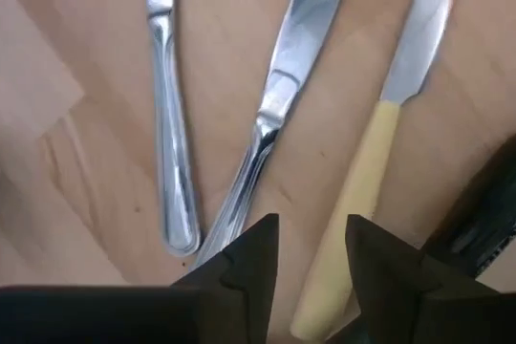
Question: A pointer held at the blade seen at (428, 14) should indicate the silver knife seen at (309, 15). Which way in the image does it aim horizontally, right or left?
Answer: Left

Question: A crop window starts centred on the image; to bring it closer to the blade, should it slide left or right?
Answer: Right

